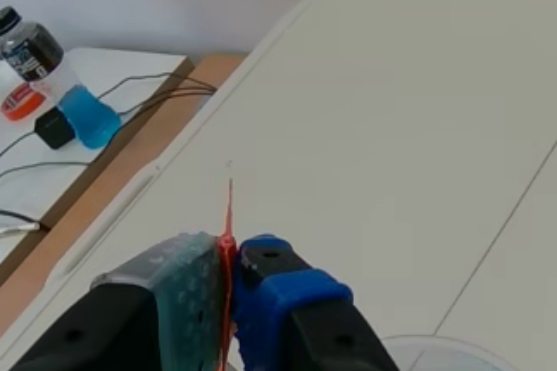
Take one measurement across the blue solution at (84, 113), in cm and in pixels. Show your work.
Real span ≈ 8.6 cm
Opposite edges: (65, 94), (109, 138)
Apparent span = √((109 - 65)² + (138 - 94)²) = 62 px
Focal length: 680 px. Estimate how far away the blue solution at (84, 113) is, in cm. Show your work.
Depth = focal length × real span / apparent span = 680 × 8.6 / 62 = 94.3 cm
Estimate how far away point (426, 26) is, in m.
0.456
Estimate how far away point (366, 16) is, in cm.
49.4
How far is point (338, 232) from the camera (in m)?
0.378
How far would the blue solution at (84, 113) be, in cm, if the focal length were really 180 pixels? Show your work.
Depth = focal length × real span / apparent span = 180 × 8.6 / 62 = 25.0 cm
